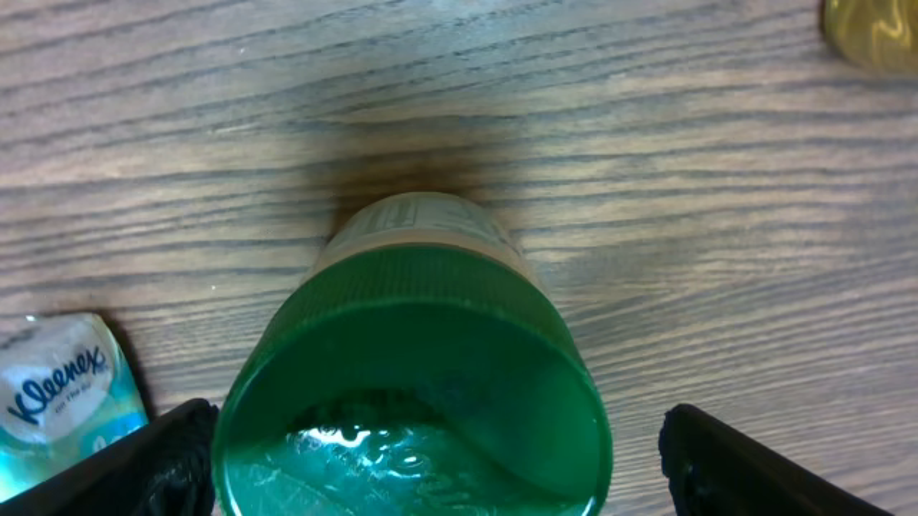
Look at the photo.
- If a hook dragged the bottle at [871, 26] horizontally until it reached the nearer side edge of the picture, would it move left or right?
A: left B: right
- B
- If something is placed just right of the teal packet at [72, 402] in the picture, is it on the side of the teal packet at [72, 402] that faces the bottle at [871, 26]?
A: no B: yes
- B
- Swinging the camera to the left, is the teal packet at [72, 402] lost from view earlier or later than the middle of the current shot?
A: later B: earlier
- A
